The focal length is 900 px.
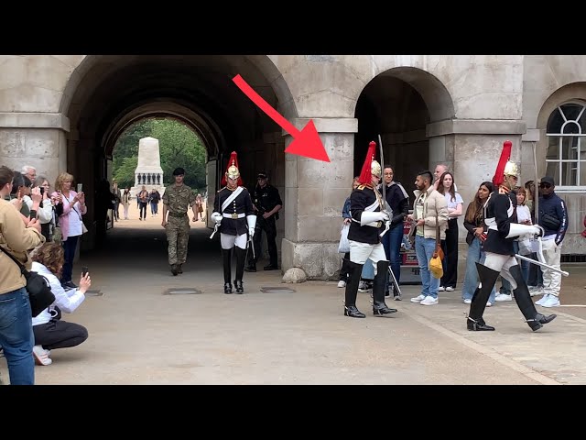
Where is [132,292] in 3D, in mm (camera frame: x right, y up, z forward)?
(-2216, -1004, 12391)

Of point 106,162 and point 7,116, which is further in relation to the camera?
point 106,162

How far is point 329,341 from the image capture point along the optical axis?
8742 mm

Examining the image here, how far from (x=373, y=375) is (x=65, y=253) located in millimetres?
6330

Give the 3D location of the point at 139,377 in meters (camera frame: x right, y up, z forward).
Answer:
(-1.21, -1.24, 7.09)

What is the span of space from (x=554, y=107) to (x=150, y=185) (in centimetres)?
3988

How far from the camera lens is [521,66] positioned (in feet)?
45.7

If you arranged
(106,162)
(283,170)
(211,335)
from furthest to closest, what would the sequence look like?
1. (106,162)
2. (283,170)
3. (211,335)

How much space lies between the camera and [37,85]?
12938 millimetres

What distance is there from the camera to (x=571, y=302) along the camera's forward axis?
11820 mm

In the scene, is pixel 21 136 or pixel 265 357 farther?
pixel 21 136

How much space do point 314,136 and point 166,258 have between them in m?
5.31

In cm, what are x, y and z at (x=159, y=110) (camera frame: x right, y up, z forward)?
(-494, 406, 3331)

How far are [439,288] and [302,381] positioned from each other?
641cm

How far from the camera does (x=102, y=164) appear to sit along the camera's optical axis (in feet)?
80.4

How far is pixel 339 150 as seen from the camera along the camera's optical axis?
44.5ft

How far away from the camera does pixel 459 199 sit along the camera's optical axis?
12289mm

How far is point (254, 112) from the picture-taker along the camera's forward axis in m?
20.5

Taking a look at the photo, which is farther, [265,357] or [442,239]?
[442,239]

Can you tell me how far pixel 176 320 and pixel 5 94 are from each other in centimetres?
495

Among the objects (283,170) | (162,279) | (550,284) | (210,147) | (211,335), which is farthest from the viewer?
(210,147)

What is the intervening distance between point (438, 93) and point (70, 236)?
240 inches

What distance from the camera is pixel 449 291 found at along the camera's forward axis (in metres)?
12.9
